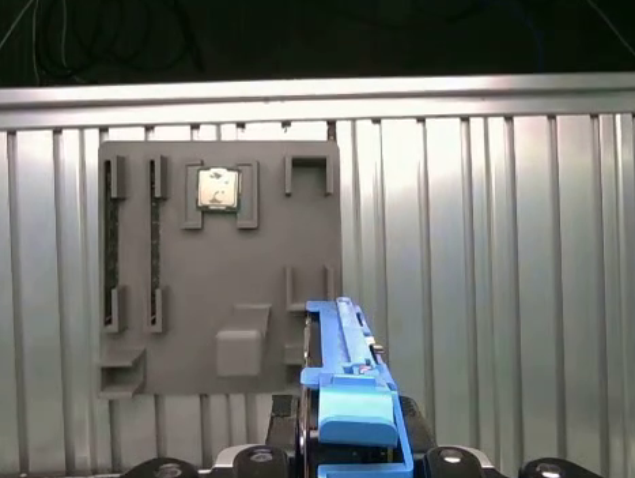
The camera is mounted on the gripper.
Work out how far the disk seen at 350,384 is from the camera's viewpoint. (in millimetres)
~137 mm

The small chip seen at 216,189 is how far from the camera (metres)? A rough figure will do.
~0.45 m

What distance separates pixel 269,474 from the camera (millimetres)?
~107 mm

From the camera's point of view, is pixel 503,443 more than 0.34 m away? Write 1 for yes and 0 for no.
1

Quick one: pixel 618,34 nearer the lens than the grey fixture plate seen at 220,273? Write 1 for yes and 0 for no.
0

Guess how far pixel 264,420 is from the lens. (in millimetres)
~481 mm

